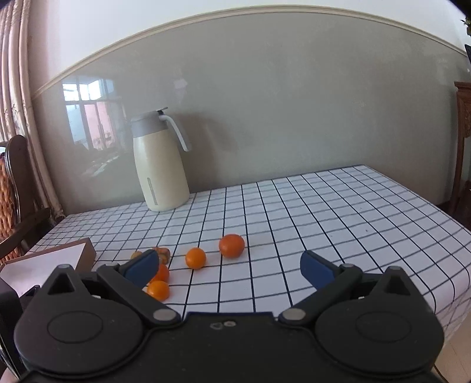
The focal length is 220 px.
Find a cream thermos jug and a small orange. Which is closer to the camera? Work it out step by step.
Cream thermos jug: pixel (161, 173), depth ≈ 55.9 cm
Small orange: pixel (157, 289), depth ≈ 28.4 cm
Compare the depths: 28.4 < 55.9
Closer: small orange
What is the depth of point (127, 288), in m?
0.069
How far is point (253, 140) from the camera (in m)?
0.658
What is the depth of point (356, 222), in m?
0.375
